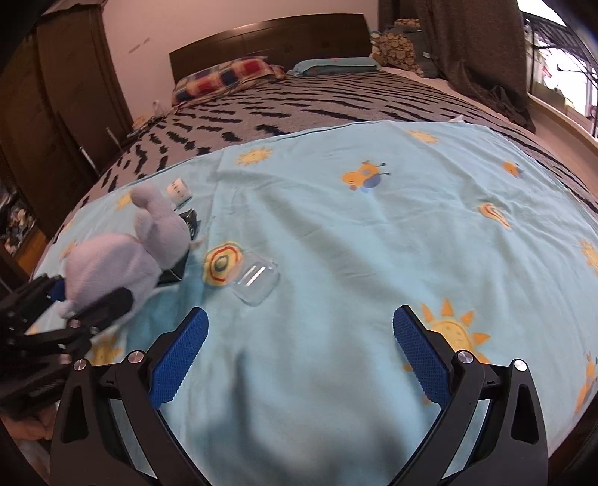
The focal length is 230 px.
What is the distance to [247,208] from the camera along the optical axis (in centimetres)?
24.1

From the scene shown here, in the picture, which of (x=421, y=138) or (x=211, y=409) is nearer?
(x=211, y=409)

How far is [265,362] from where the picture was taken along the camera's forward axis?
0.13 meters

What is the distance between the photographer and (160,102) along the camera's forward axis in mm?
1332

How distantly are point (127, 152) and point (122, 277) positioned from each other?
98.4 cm

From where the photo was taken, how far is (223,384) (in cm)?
12.1

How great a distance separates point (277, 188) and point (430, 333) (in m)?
0.21

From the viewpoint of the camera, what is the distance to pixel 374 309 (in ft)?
0.45

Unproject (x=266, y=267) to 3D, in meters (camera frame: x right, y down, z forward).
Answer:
(-0.025, 0.017, 0.181)

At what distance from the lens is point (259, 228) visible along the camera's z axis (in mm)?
215

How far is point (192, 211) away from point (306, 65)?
133.8 cm

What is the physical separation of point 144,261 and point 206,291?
64 mm

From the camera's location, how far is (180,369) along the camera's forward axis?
7.6 centimetres

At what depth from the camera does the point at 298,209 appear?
0.712ft

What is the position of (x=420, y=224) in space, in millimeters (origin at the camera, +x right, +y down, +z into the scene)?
(107, -19, 182)

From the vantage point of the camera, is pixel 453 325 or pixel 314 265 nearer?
pixel 453 325

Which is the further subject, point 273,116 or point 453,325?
point 273,116
